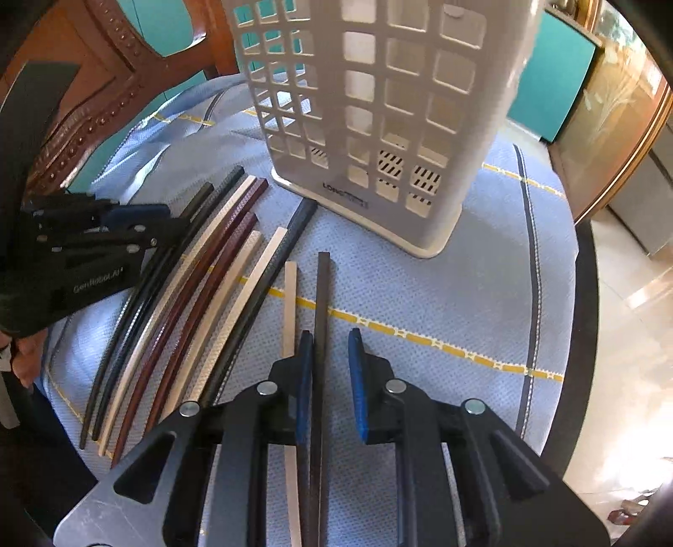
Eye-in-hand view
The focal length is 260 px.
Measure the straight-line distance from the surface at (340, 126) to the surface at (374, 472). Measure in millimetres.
Close to 163 mm.
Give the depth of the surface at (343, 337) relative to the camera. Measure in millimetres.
Roughly 128 mm.
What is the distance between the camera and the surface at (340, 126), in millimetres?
106 mm or so.
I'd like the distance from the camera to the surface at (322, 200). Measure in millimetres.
The surface at (322, 200) sits about 163 mm away.
